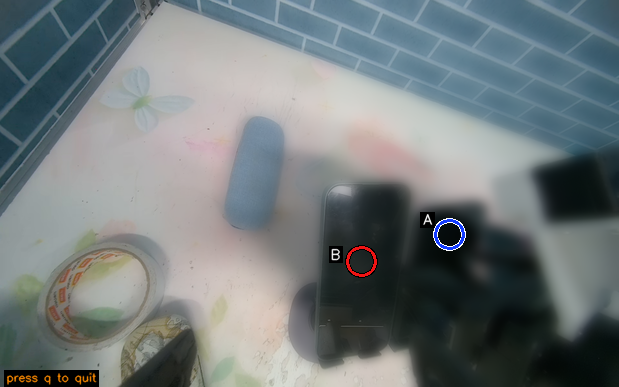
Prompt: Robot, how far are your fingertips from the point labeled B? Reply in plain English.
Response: 9.3 centimetres.

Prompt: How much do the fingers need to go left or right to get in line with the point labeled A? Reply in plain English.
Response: Approximately 13.4 centimetres to the right.

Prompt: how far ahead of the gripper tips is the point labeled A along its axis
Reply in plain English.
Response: Approximately 10.1 centimetres.

